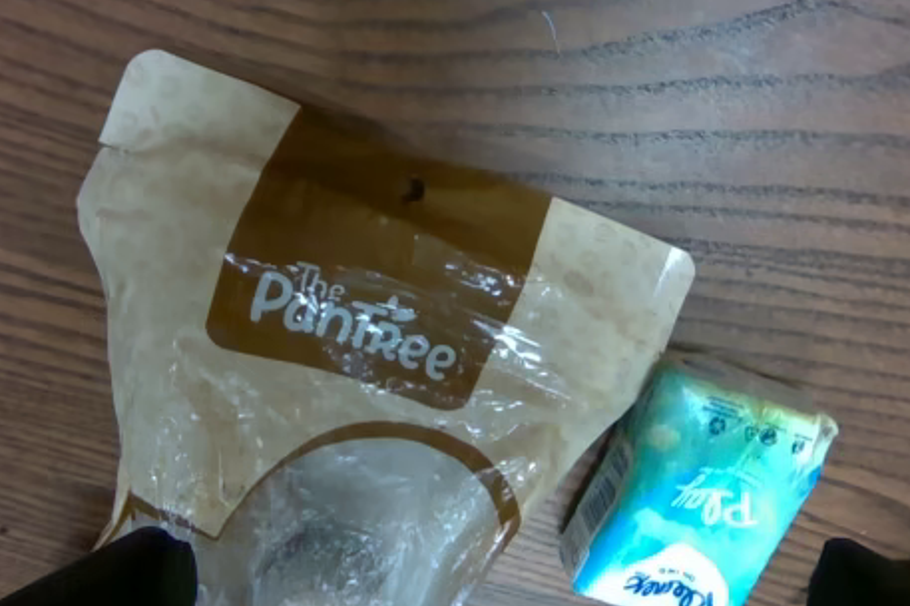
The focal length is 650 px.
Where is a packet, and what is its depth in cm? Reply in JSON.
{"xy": [721, 439], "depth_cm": 17.0}
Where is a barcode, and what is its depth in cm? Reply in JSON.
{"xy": [598, 505], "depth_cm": 19.1}
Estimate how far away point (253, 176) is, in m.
0.156
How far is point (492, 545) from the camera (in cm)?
19.0
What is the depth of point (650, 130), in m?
0.172
